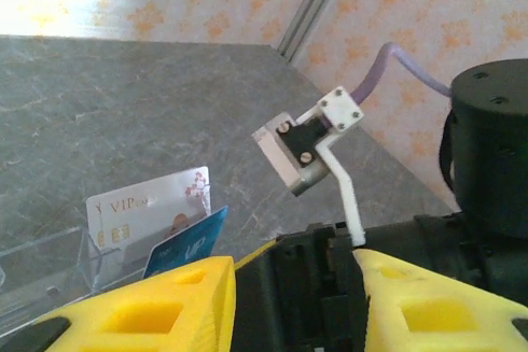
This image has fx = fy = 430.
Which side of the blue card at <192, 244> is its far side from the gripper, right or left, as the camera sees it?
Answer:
left
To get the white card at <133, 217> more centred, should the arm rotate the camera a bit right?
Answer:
no
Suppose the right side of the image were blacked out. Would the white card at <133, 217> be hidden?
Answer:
no
